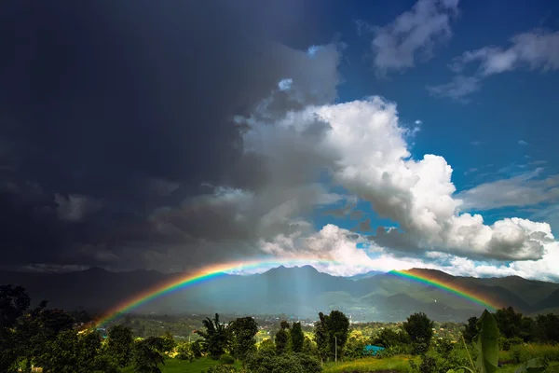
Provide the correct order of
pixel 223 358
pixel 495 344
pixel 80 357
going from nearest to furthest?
pixel 495 344 → pixel 80 357 → pixel 223 358

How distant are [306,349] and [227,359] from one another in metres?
12.0

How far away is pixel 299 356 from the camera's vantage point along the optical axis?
25.5 m

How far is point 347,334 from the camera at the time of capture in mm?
52906

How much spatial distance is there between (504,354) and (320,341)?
83.6 feet

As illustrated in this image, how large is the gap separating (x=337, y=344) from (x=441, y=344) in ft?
82.7

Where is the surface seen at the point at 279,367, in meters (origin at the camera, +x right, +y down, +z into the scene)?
(-0.03, 11.52, 20.53)

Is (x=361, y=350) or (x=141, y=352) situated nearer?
(x=141, y=352)

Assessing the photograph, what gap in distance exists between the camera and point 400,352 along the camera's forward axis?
176 feet

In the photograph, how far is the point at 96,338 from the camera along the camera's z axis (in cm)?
1939

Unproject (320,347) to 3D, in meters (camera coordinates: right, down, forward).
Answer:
(6.49, 25.16, 50.53)

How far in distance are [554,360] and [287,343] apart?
38.5 metres

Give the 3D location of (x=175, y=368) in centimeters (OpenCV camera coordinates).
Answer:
(-1363, 2389, 4234)

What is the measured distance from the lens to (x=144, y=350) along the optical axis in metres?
21.5

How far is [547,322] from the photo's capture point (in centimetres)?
4578

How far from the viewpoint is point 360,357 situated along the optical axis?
51125 millimetres

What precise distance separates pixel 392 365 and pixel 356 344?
22.8 meters

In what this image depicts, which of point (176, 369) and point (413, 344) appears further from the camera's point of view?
point (413, 344)

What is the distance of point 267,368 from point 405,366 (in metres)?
18.4

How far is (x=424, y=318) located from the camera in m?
60.4

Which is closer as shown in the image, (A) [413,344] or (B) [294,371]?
(B) [294,371]

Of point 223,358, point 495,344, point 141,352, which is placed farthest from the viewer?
point 223,358

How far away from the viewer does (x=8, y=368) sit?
60.5ft
